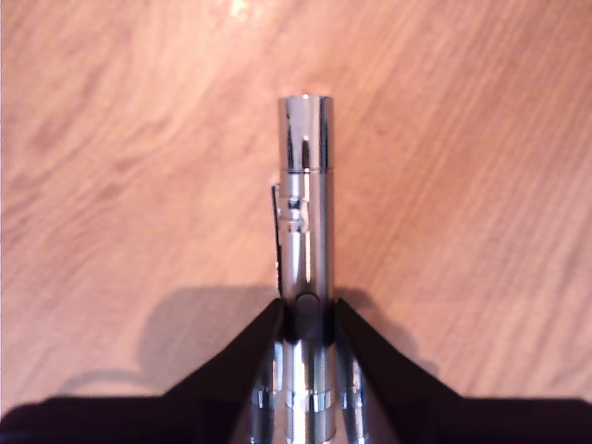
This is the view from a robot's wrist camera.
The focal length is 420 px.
Query: Say the depth of the spot at (465, 57).
Result: 13.8 centimeters.
Query: Say the depth of the pointer at pixel (305, 203).
Result: 12.2 centimeters.
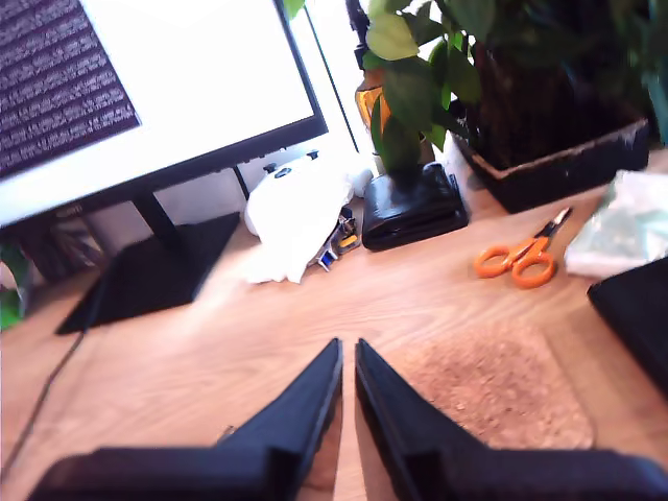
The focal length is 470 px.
Query: Say the depth of the round cork coaster at pixel (501, 386).
Result: 26.0 centimeters.
Query: Say the depth of the spot at (599, 270).
Result: 29.2 centimeters.
